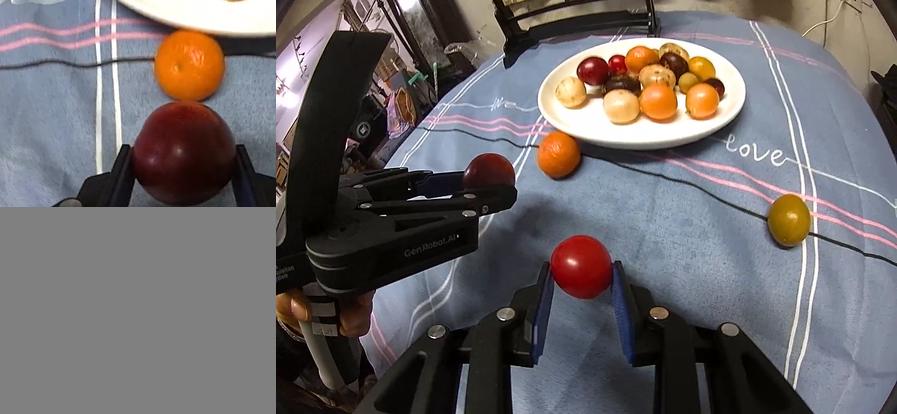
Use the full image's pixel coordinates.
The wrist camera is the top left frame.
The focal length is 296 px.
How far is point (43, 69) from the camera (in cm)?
20.7
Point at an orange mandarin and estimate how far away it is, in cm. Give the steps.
Pixel: (190, 65)
Opposite edges: (154, 61), (224, 71)
Size in pixels = sqrt((224 - 154)^2 + (71 - 61)^2) = 71 px
True size ≈ 4.4 cm
Depth = focal length * true size / size in pixels = 296 * 4.4 / 71 = 18.3 cm
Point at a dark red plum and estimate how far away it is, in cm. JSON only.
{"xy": [184, 153], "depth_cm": 9.8}
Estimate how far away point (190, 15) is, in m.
0.218
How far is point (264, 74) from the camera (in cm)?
20.3
